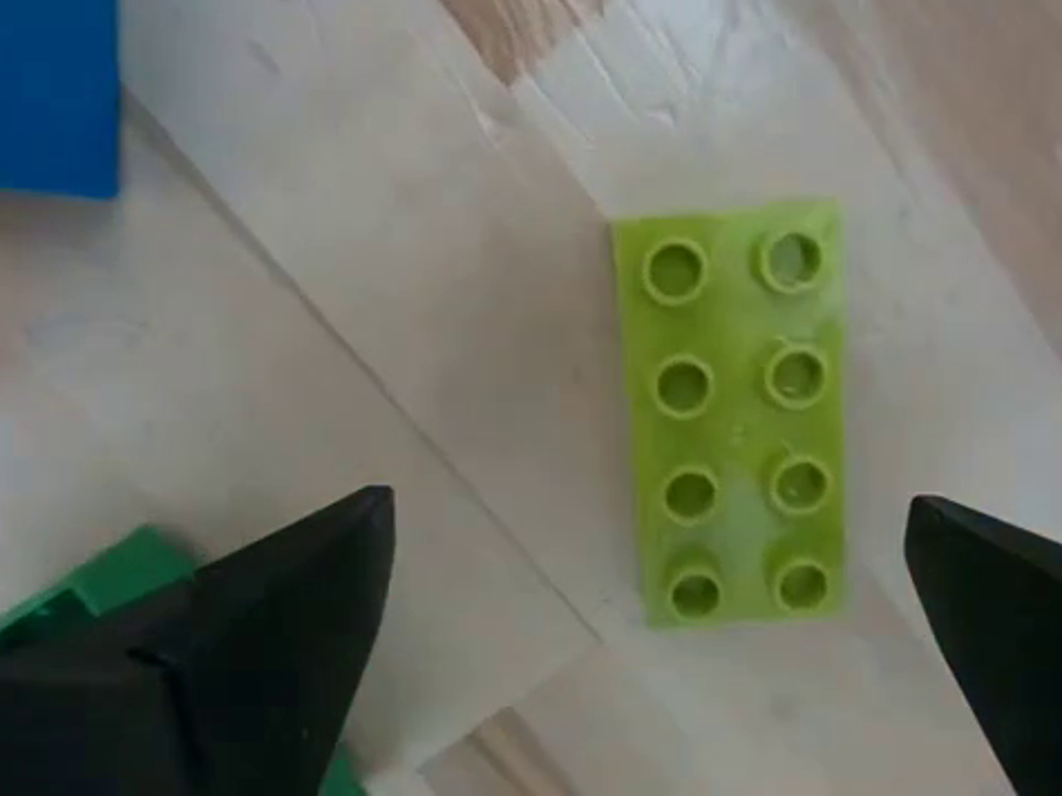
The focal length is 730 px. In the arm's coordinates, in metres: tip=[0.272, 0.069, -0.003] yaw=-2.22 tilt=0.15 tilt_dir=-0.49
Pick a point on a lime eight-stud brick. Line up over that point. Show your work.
Lime eight-stud brick: pixel (732, 410)
Where the gripper would land: (657, 519)
Gap right in the picture ≈ 0.010 m
Gap up in the picture ≈ 0.016 m
Picture right, in the arm's axes = (cos(yaw), sin(yaw)) = (cos(-2.22), sin(-2.22)) = (-0.605, -0.797)
Picture up, in the arm's axes = (-sin(yaw), cos(yaw)) = (0.797, -0.605)
Move = gap right · picture right + gap up · picture up = 0.010 · (-0.605, -0.797) + 0.016 · (0.797, -0.605) = (0.007, -0.018) m
New position = tip + move = (0.272, 0.069) + (0.007, -0.018) = (0.279, 0.051) m
Distance to move = √(0.007² + (-0.018)²) = 0.019 m
Already lined up (within 0.02 m)? 0.019 < 0.02, so yes
